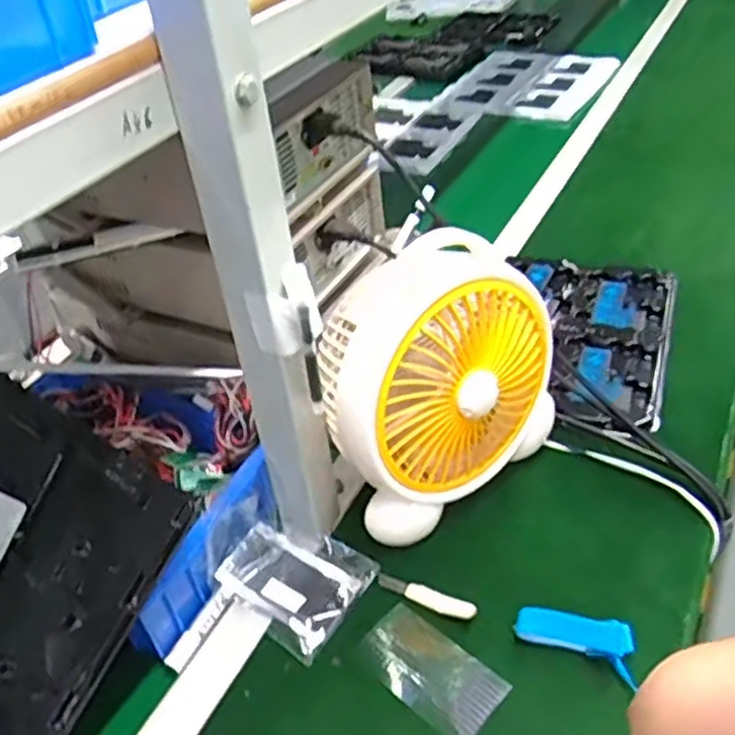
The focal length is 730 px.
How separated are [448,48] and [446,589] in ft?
4.487

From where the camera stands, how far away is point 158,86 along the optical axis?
0.412 meters

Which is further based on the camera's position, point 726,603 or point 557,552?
point 726,603

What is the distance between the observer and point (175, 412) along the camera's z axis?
2.270 ft

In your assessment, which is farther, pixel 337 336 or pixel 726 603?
pixel 726 603

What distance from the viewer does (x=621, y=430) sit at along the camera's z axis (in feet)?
2.322

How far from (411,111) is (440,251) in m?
0.946

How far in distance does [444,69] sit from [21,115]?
4.659 feet

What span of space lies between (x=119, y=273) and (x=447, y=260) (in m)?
0.356

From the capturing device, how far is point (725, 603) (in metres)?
1.229

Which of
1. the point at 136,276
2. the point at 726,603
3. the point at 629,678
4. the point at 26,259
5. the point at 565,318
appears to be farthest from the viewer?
the point at 726,603

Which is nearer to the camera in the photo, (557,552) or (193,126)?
(193,126)

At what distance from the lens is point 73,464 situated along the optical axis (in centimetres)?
58.1

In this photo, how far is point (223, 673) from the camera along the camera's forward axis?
0.572m

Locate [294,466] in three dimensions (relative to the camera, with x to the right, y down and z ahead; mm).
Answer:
(-60, 81, 601)

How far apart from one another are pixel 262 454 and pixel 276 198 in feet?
0.767

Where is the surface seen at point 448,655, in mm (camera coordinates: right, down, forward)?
(62, 219, 566)

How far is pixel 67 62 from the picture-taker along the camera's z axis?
36.4 centimetres

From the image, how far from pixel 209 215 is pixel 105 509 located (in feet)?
0.801

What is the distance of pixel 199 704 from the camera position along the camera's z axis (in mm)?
556

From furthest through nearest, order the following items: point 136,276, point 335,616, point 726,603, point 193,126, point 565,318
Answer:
point 726,603 → point 565,318 → point 136,276 → point 335,616 → point 193,126

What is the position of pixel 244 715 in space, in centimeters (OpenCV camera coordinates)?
(-9.1, 25.6, 54.7)

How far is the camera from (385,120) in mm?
1380
